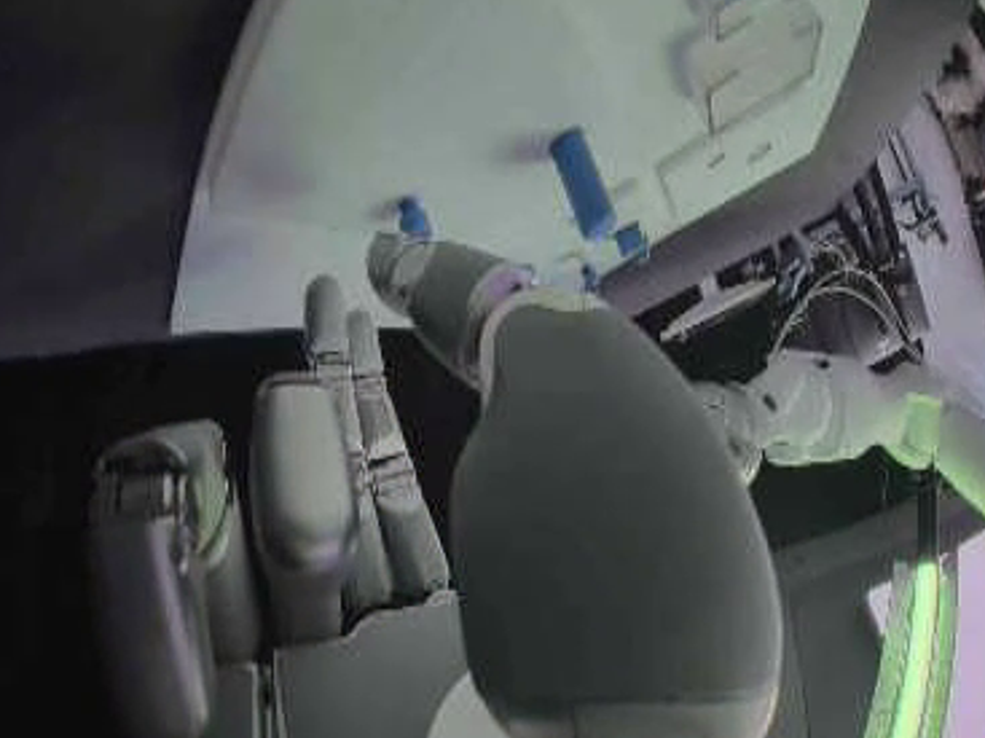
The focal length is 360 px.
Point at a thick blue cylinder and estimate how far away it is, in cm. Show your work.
Position in the image: (573, 151)
Edges: (563, 135), (604, 237)
Size in pixels = sqrt((604 - 563)^2 + (237 - 135)^2) = 110 px
Real size: about 4.1 cm
Depth = focal length * real size / size in pixels = 360 * 4.1 / 110 = 13.4 cm
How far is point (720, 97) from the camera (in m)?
0.12
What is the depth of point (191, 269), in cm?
13.8
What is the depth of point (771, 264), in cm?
114.1
